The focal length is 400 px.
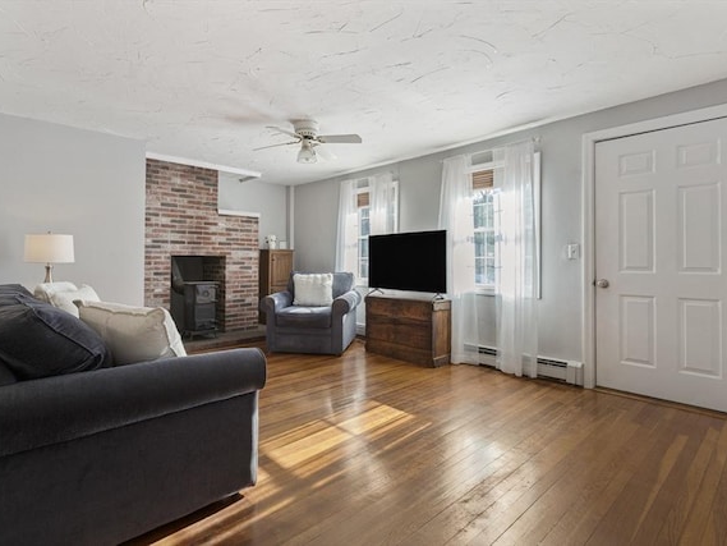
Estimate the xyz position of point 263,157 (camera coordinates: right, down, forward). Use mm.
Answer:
(-1291, -1481, 5086)

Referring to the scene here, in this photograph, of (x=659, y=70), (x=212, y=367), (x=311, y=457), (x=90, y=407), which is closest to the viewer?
(x=90, y=407)

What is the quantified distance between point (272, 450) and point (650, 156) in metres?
3.59

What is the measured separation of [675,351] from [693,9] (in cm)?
235

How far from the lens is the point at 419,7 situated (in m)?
2.11

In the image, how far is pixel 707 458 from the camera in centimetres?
230

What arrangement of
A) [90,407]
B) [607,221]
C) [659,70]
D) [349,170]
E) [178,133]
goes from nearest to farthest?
[90,407], [659,70], [607,221], [178,133], [349,170]

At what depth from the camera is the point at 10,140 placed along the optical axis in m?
3.53

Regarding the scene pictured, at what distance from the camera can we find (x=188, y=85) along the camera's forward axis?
2998 millimetres

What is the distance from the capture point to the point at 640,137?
3332 mm

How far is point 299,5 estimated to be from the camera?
2.08m

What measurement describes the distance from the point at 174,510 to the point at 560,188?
381 centimetres

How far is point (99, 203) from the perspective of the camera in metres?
4.05

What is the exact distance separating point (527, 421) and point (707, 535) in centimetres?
117

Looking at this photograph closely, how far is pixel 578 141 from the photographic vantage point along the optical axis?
3650 millimetres

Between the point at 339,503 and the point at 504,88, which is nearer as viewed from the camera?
the point at 339,503

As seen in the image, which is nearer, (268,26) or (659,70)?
(268,26)

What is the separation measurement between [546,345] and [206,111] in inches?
151

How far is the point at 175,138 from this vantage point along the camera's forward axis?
4311 millimetres

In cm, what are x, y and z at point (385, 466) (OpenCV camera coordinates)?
(11, 104, 214)

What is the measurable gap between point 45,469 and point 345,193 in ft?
16.5

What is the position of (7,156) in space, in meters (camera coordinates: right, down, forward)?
(-3.25, -1.06, 3.52)

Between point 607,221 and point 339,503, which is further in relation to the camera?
point 607,221
